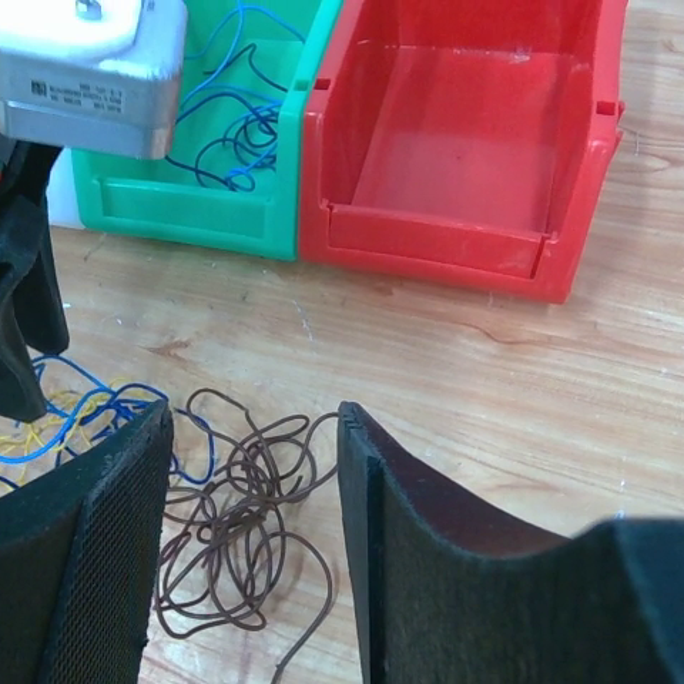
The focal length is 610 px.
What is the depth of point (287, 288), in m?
0.318
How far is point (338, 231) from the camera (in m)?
0.278
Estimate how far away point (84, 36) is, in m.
0.130
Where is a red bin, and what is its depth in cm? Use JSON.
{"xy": [465, 107], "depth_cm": 34.1}
